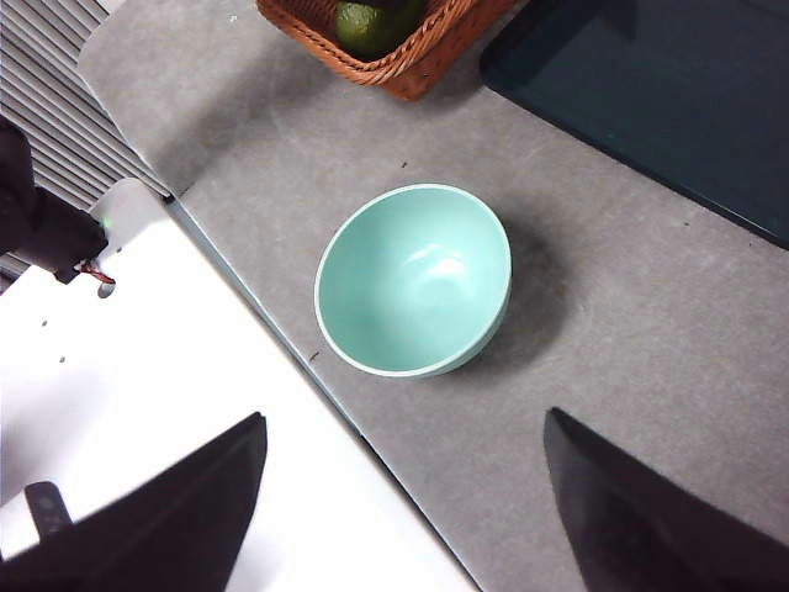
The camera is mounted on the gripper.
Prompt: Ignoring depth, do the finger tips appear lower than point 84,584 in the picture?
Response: No.

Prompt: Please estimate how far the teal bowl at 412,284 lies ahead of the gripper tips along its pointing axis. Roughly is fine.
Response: Around 24 cm to go.

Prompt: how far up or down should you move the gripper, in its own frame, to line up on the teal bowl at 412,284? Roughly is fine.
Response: It's 6 cm down.

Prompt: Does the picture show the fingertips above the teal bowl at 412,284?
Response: No.

